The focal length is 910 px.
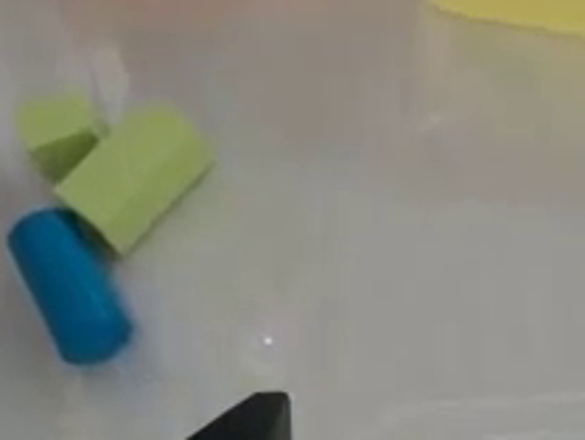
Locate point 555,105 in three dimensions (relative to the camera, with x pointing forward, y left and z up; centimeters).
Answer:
(41.2, -12.1, 5.3)

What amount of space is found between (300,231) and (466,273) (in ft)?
0.25

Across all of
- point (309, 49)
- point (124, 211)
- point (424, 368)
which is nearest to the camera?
point (424, 368)

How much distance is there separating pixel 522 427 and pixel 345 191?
0.13 metres

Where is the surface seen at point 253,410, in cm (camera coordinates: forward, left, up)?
(10.0, 0.4, -2.1)

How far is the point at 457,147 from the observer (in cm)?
41.0

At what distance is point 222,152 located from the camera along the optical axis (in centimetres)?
43.1

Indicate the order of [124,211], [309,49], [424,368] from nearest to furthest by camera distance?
1. [424,368]
2. [124,211]
3. [309,49]

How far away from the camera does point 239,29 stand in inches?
18.37

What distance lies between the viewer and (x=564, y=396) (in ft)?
1.13

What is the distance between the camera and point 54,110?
0.42 meters

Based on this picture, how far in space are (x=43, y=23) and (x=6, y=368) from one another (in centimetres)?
18.7

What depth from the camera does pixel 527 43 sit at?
432 millimetres

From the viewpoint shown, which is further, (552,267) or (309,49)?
(309,49)

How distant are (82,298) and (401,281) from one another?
0.422ft

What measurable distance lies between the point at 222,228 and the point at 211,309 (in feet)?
0.13

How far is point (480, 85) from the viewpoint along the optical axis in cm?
42.5

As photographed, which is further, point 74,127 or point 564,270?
point 74,127

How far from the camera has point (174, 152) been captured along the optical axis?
40.2cm

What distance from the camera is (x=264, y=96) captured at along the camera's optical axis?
44.3 cm

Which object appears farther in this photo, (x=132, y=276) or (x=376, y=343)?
(x=132, y=276)

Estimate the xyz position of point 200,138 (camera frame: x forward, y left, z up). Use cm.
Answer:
(41.0, 3.9, 3.5)

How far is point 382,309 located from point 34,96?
207mm
